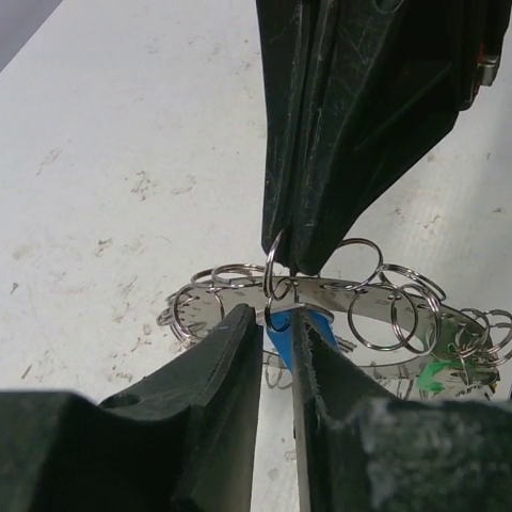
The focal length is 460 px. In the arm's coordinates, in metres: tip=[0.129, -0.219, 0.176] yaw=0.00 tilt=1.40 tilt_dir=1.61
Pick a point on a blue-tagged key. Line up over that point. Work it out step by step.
Blue-tagged key: at (280, 335)
Where the gripper would land: (274, 315)
Offset right in the image ~ 0.001 m
Offset up in the image ~ -0.005 m
Image right, in the arm's axes = (cos(yaw), sin(yaw)) = (cos(0.00), sin(0.00)) = (1.000, 0.000)
Image up, in the arm's axes = (-sin(yaw), cos(yaw)) = (0.000, 1.000)
Move = offset right * image right + offset up * image up = 0.001 * (1.000, 0.000) + (-0.005) * (0.000, 1.000) = (0.001, -0.005) m
Target = tip + move = (0.129, -0.219) + (0.001, -0.005) = (0.130, -0.224) m
Length of the move = sqrt(0.001**2 + (-0.005)**2) = 0.005 m
Lined up before moving (within 0.02 m)? 0.005 < 0.02, so yes
